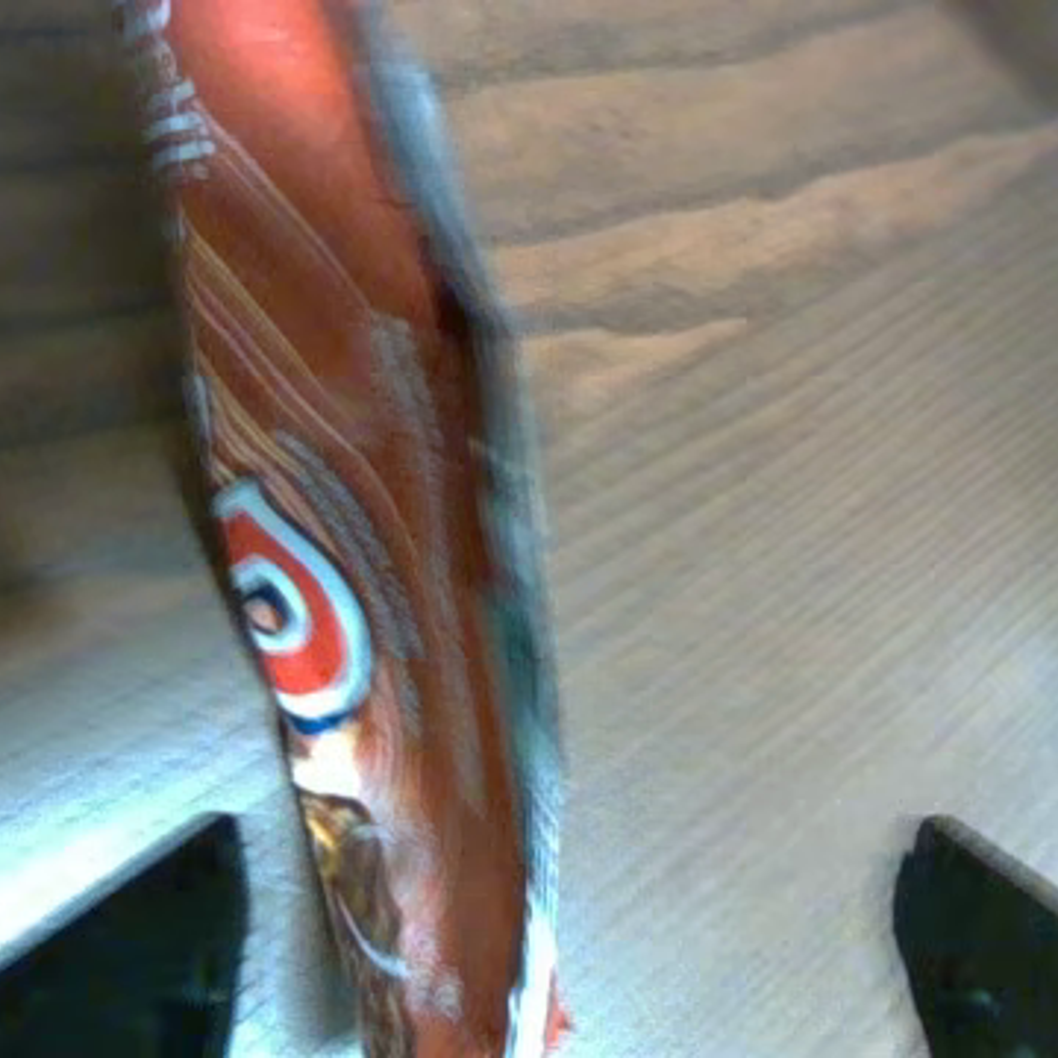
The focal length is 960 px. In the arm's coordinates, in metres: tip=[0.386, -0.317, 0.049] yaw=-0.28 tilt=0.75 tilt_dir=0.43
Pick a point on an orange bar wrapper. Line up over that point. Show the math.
Orange bar wrapper: pixel (404, 806)
Going straight down, the gripper lands at: (385, 781)
Gap right in the picture ≈ 0.002 m
Gap up in the picture ≈ -0.005 m
Picture right, in the arm's axes = (cos(yaw), sin(yaw)) = (cos(-0.28), sin(-0.28)) = (0.961, -0.276)
Picture up, in the arm's axes = (-sin(yaw), cos(yaw)) = (0.276, 0.961)
Move = gap right * picture right + gap up * picture up = 0.002 * (0.961, -0.276) + (-0.005) * (0.276, 0.961) = (0.001, -0.005) m
Target = tip + move = (0.386, -0.317) + (0.001, -0.005) = (0.387, -0.322) m
Length of the move = sqrt(0.001^2 + (-0.005)^2) = 0.005 m
Lined up before moving (within 0.02 m)? 0.005 < 0.02, so yes
